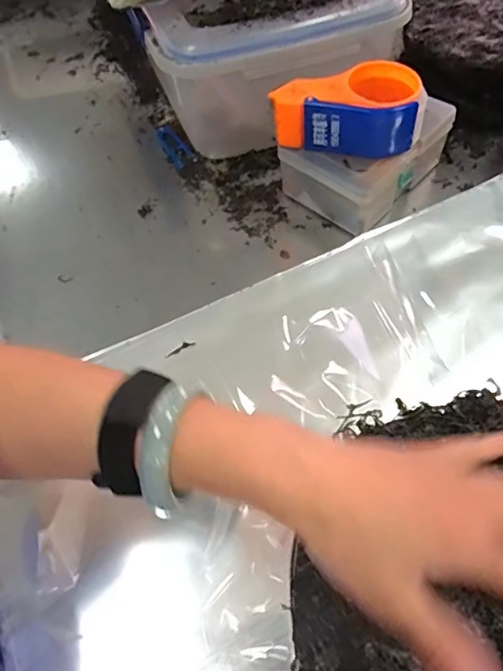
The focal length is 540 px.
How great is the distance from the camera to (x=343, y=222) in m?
0.605

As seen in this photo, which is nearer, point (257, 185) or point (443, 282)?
point (443, 282)

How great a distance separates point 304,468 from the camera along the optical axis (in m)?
0.270

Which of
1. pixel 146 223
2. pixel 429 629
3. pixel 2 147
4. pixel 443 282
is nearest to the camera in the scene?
pixel 429 629

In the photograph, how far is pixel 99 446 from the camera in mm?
294

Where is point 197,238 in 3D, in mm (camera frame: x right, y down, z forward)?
(-61, -112, 612)

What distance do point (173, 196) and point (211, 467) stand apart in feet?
1.483

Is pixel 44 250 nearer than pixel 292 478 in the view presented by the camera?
No

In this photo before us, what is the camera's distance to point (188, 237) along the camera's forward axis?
61.2 cm

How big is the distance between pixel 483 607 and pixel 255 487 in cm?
15.0

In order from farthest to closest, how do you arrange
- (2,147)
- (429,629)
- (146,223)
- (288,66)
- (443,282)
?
(2,147)
(146,223)
(288,66)
(443,282)
(429,629)

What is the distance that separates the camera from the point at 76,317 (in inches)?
22.61

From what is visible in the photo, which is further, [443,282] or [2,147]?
[2,147]

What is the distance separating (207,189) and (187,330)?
0.228m

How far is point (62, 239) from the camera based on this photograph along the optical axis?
0.620 metres

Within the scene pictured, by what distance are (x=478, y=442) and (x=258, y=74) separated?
447mm

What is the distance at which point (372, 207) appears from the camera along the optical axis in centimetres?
57.8

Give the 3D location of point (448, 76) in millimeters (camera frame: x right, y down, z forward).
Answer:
(249, -329, 644)

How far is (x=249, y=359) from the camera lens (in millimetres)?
488

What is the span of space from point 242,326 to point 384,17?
1.276ft

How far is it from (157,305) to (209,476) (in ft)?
1.032

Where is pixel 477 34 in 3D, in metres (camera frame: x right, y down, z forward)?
(0.289, -0.386, 0.645)

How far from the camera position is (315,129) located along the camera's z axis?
0.543 meters
